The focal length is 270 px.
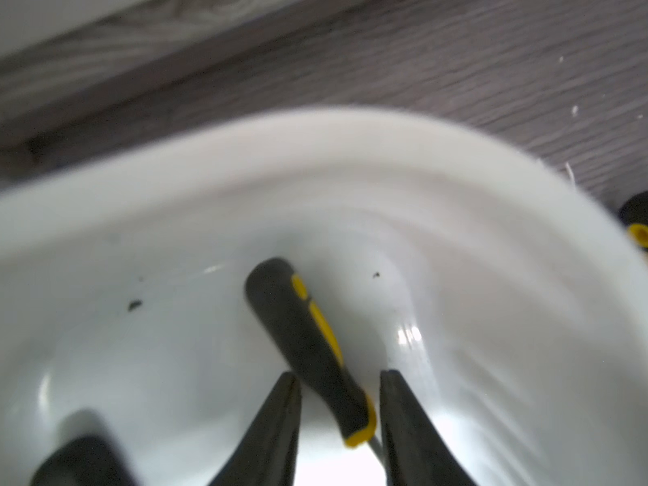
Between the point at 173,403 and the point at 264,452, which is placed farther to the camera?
the point at 173,403

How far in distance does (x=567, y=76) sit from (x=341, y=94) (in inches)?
2.92

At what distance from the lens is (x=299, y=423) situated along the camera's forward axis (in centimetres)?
9.0

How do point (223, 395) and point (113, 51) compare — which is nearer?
point (113, 51)

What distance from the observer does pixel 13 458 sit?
8.7 cm

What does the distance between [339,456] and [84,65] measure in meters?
0.123

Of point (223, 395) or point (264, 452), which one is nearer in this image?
point (264, 452)

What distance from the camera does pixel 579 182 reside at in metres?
0.088

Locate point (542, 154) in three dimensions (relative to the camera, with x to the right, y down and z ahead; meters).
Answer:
(0.073, -0.028, 0.086)

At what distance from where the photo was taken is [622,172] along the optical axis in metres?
0.088

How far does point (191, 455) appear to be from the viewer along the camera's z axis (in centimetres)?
9.1

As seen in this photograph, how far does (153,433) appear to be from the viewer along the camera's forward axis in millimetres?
89

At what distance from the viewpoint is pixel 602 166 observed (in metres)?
0.088

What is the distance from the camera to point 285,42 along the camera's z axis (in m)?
0.079

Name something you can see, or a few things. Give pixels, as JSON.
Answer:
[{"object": "shallow white plastic storage box", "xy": [318, 139]}]

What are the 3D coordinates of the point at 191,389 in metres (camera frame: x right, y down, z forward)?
(-0.041, 0.042, 0.087)

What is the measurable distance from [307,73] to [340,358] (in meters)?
0.081

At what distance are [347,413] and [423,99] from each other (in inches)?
3.65
